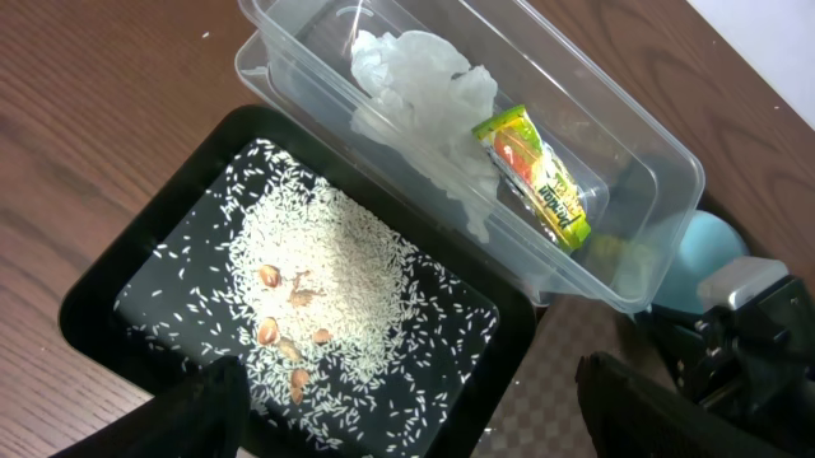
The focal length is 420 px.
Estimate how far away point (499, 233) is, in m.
0.296
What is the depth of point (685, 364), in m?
0.280
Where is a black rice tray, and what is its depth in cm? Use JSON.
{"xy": [259, 272], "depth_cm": 30.1}
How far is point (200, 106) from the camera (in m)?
0.309
